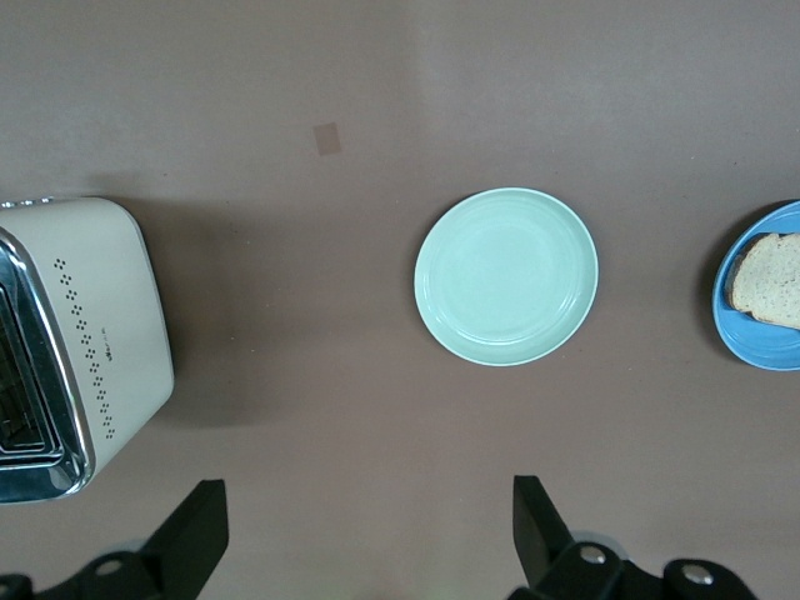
Query: So in this frame, is the gripper off to the right or the left of the plate near 506,265?
Result: Left
Query: Can you tell me which way the gripper should slide sideways to line up with the toaster near 84,346?
Result: Left
